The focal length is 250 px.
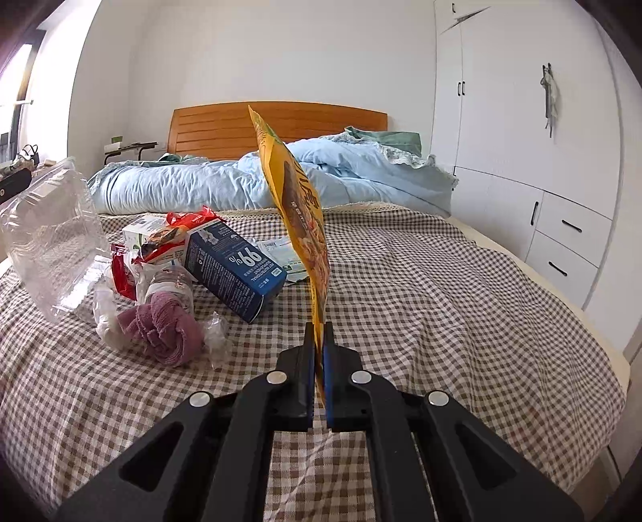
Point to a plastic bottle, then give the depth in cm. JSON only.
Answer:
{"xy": [169, 281], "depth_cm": 25.8}

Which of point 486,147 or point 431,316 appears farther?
point 486,147

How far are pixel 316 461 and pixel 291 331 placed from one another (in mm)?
176

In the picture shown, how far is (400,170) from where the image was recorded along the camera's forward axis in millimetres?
683

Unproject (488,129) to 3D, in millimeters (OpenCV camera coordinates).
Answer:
(1061, -859, 1105)

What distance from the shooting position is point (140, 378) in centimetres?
17.7

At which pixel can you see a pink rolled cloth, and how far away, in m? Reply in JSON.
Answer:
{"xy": [165, 329], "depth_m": 0.195}

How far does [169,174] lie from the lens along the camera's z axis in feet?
2.30

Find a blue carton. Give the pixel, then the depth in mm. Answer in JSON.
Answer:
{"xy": [237, 265], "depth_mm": 282}

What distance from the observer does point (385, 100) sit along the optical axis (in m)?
1.67

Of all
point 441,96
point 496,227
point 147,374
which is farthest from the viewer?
point 441,96

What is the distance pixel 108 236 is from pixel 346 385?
712 millimetres

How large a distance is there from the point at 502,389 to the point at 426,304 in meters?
0.19

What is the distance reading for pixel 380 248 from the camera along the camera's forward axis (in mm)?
551

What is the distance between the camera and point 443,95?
59.43 inches

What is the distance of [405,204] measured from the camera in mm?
709

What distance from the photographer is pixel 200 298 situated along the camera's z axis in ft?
1.11

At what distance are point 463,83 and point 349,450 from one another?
212.0 cm

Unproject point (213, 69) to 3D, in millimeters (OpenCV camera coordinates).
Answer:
(-867, -1613, 1403)

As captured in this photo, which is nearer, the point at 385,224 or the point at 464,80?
the point at 385,224

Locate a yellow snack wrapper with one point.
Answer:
(305, 209)
